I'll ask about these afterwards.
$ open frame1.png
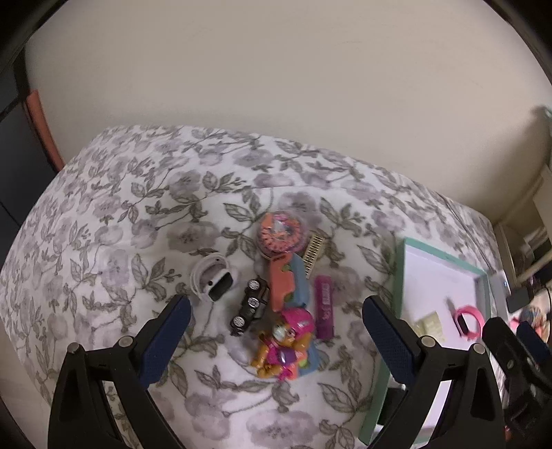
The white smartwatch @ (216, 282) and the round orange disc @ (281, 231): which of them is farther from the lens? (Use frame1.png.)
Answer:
round orange disc
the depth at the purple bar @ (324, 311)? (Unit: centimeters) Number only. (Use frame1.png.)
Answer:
23.7
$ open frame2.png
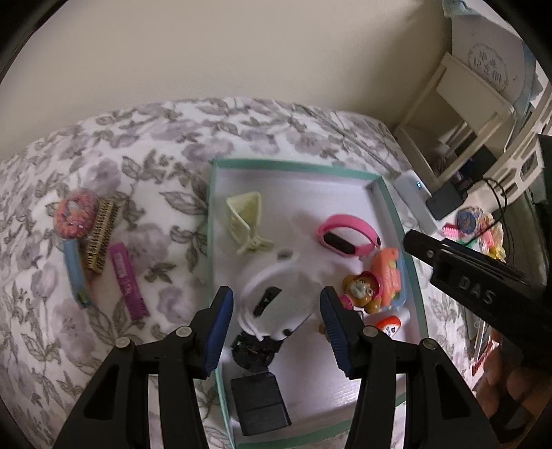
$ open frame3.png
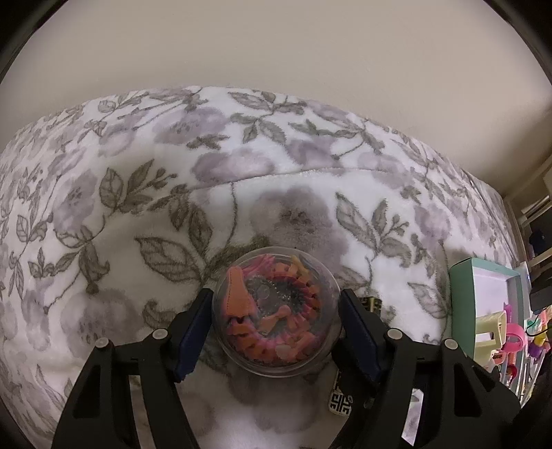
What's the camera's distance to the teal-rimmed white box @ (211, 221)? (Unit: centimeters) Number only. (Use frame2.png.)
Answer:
19.1
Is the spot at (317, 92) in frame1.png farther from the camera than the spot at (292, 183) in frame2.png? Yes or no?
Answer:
yes
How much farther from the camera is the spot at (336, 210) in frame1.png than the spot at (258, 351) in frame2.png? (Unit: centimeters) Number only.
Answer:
18.4
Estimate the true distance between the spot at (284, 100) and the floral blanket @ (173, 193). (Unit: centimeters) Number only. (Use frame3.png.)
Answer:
17.8
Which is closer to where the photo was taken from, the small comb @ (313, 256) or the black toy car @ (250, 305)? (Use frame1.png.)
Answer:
black toy car
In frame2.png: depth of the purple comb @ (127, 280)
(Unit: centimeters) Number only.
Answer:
16.6
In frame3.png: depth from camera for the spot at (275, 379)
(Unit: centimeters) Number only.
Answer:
10.9
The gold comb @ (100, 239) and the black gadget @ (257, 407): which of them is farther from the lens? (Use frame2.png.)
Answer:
gold comb
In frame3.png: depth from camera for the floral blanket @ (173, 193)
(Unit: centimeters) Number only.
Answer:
14.6
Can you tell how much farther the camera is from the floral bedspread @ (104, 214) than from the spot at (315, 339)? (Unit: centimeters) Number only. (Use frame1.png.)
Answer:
7.3
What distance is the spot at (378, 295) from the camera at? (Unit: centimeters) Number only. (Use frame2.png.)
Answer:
18.5
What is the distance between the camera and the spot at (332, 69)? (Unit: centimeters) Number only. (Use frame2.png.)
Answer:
32.1
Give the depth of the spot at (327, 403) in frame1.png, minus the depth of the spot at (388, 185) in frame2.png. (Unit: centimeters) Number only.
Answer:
-13.4
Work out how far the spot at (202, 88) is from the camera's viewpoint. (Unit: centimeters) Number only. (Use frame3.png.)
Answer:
21.1
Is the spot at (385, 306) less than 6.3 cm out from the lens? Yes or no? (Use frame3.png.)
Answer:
no
